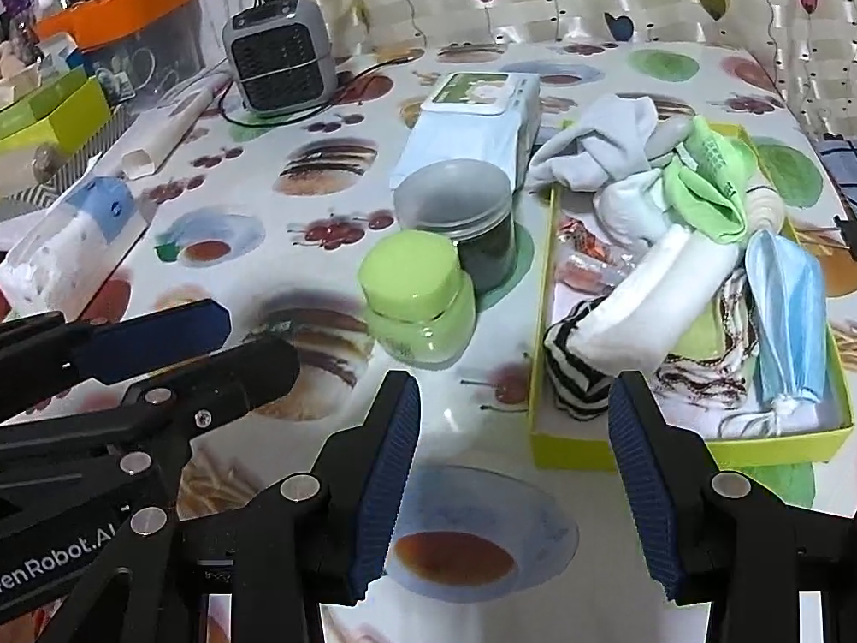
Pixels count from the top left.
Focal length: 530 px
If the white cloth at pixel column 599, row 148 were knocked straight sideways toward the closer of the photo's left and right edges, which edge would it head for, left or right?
right

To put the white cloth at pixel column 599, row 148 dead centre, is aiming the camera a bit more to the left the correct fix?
no

